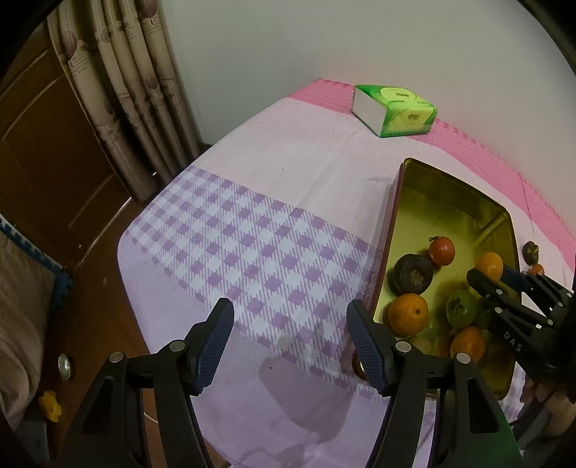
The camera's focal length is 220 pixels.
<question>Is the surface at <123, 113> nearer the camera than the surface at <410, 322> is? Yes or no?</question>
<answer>no</answer>
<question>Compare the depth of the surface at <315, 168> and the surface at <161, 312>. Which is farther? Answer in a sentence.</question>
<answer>The surface at <315, 168> is further.</answer>
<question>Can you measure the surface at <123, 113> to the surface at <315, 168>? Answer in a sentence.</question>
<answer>It comes to 85.2 cm.</answer>
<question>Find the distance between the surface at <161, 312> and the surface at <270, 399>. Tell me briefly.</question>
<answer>approx 13.3 cm</answer>
